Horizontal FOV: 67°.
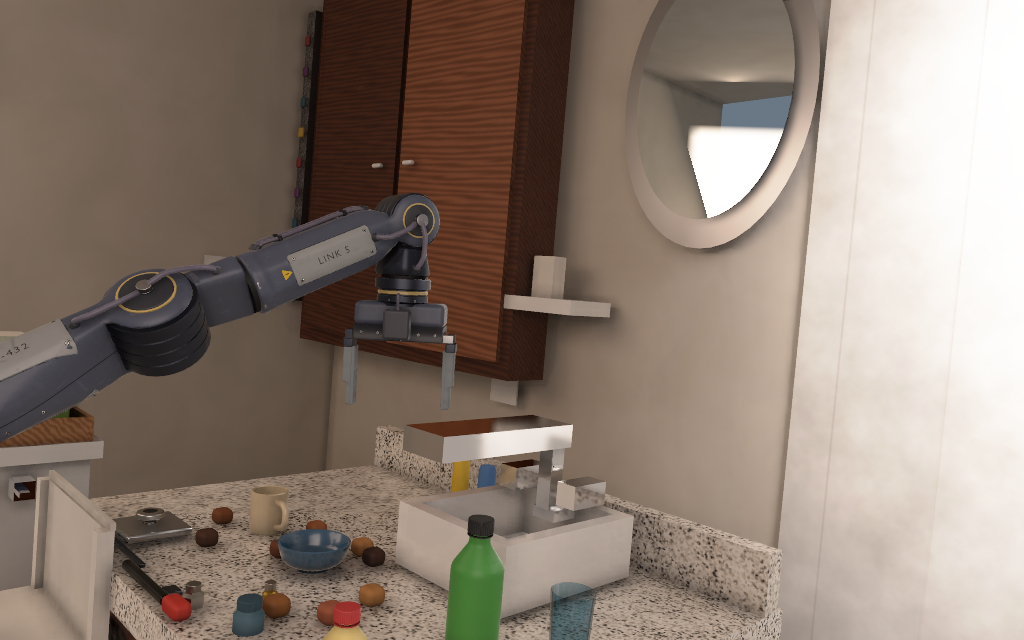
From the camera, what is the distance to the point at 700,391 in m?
2.003

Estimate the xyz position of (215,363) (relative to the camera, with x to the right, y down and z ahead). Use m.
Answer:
(-1.132, 0.166, 2.941)

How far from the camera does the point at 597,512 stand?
4.383 feet

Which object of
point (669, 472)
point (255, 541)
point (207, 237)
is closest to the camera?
point (255, 541)

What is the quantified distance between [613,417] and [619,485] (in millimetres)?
192

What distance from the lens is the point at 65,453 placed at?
1729mm

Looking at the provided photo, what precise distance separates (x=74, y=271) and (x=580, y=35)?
1831 mm

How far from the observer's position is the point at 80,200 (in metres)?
2.574

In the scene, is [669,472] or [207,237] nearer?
[669,472]

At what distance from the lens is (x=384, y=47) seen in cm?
271.3

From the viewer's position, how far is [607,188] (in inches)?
88.44

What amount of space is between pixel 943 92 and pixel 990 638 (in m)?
1.088

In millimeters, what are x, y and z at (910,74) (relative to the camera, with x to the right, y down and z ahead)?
(843, -519, 1628)

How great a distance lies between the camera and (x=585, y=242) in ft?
7.547

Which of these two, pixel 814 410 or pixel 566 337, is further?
pixel 566 337

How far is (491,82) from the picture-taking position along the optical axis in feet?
7.553

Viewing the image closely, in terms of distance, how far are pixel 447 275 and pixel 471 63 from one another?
65.7 cm

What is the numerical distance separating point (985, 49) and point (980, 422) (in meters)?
0.739

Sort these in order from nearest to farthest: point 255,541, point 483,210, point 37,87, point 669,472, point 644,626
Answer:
point 644,626
point 255,541
point 669,472
point 483,210
point 37,87

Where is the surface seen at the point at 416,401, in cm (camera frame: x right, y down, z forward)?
(-35.6, 30.4, 287.0)

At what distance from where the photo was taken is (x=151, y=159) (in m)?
2.718

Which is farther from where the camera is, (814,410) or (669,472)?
(669,472)

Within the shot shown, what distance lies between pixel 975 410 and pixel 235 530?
4.718 ft
